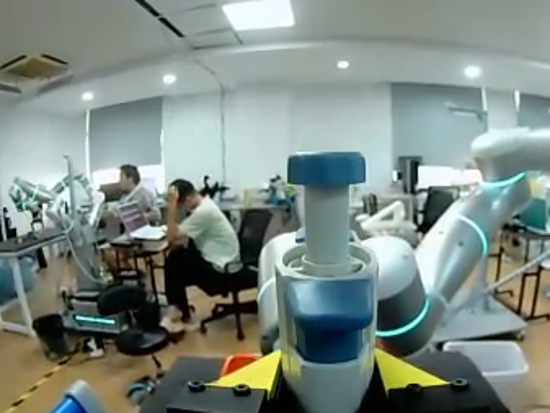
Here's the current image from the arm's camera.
> The spot at [545, 330] — depth (feet)? A rough figure will do.
6
> Which lies at a shorter distance from the camera: the spot at [519, 149] or the spot at [506, 227]?
spot at [519, 149]
> Estimate the distance between the camera and the spot at [239, 41]. Answer in feet. A rough figure will do.
12
